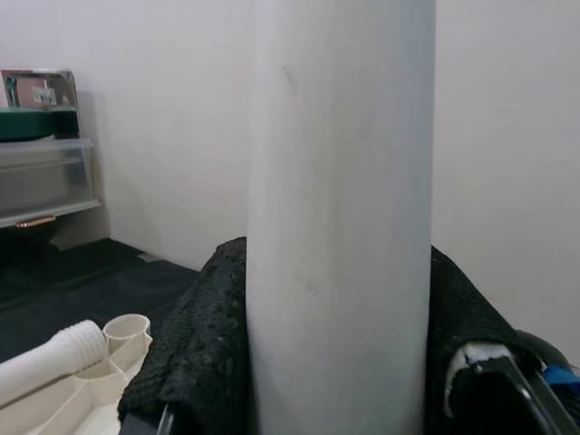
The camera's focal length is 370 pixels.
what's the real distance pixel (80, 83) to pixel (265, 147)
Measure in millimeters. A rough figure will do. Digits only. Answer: 901
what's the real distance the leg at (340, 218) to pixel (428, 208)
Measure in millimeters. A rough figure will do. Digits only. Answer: 17
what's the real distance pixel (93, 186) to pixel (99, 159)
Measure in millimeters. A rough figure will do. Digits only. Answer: 67
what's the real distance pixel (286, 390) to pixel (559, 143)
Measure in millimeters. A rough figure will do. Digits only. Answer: 407
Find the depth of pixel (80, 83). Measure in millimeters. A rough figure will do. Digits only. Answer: 787
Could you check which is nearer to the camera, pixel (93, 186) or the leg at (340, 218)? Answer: leg at (340, 218)
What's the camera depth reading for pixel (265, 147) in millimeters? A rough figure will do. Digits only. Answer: 62
